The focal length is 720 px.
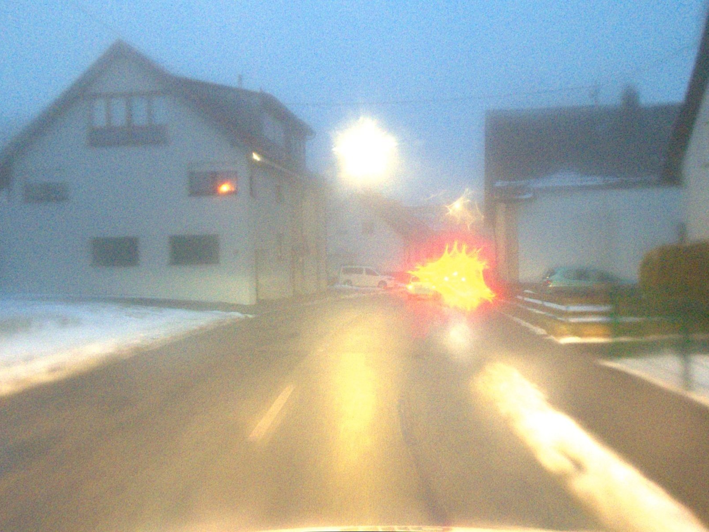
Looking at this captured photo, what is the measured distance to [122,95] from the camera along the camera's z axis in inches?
1142

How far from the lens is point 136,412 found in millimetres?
7287

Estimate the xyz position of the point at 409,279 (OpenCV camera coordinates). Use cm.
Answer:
(293, 71, 3783)

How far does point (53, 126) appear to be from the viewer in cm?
2927

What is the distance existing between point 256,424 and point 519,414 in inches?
107

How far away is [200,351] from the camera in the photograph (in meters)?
12.6

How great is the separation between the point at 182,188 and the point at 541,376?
847 inches

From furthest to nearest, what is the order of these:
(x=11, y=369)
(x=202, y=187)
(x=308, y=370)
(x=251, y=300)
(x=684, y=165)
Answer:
(x=202, y=187)
(x=251, y=300)
(x=684, y=165)
(x=308, y=370)
(x=11, y=369)

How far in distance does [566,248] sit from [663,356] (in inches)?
886

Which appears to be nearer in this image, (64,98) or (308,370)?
(308,370)

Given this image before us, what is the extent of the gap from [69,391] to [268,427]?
2842 millimetres

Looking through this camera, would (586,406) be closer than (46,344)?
Yes

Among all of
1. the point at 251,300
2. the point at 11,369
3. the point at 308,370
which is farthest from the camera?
the point at 251,300

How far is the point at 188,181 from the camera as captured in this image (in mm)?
28674

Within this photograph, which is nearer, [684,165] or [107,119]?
[684,165]

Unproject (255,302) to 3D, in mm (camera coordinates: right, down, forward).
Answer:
(-3986, 1409, 28851)

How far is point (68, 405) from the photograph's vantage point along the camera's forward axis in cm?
759

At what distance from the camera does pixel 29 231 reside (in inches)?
1165

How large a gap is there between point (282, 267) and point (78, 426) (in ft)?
89.4

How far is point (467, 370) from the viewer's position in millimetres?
11284

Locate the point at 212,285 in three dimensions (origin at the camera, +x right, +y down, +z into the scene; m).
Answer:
(-5.66, 0.75, 28.57)

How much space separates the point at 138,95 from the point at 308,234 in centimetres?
1380

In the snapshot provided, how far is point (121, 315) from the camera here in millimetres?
16750
